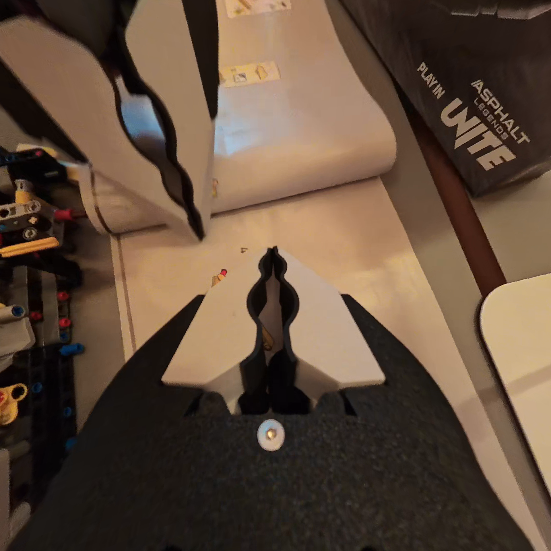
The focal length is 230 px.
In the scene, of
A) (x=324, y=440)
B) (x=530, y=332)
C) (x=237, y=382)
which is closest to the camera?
(x=324, y=440)

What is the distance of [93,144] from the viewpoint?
3.63 inches

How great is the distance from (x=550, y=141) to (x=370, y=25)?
0.166m

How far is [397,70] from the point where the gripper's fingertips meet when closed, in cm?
17.9

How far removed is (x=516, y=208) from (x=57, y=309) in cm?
31.0

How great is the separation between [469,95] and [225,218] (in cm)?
17.3

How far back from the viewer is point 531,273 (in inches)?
6.14

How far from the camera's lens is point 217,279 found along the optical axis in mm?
144

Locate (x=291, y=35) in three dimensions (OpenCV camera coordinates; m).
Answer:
(0.014, -0.203, 0.196)

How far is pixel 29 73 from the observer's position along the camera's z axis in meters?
0.075

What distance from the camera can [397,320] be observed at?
0.471 feet

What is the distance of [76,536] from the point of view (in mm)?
38

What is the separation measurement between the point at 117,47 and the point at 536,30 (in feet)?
0.626

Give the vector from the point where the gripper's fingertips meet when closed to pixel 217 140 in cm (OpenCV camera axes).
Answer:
(-3.8, -7.6, 0.4)

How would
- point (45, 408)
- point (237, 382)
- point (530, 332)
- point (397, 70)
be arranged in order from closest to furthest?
point (237, 382)
point (45, 408)
point (530, 332)
point (397, 70)

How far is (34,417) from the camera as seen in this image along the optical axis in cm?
10.8

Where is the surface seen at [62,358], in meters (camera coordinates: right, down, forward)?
(-0.119, 0.047, 0.129)

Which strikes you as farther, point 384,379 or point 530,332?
point 530,332

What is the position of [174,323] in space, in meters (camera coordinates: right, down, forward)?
(-0.036, 0.017, 0.083)

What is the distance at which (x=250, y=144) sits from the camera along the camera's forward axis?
154 mm

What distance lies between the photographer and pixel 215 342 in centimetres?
7.6

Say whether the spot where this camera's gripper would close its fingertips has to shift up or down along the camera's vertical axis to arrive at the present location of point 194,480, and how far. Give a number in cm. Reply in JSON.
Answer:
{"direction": "down", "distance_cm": 5.4}

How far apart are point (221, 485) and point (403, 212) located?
0.178 metres

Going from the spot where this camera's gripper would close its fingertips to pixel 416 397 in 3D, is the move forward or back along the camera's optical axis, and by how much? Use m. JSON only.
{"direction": "back", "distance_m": 0.092}

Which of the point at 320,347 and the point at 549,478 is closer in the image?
the point at 320,347

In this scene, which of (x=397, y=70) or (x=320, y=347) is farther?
(x=397, y=70)

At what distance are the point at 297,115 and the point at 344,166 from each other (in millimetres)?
52
